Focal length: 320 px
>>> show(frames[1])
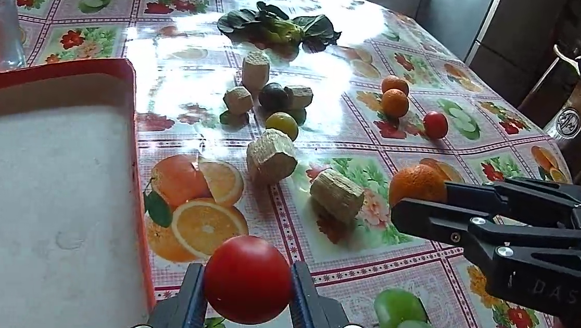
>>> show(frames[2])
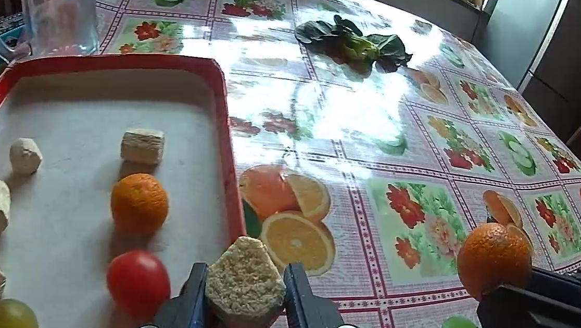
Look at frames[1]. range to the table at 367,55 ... 438mm
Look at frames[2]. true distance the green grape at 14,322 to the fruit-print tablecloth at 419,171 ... 322mm
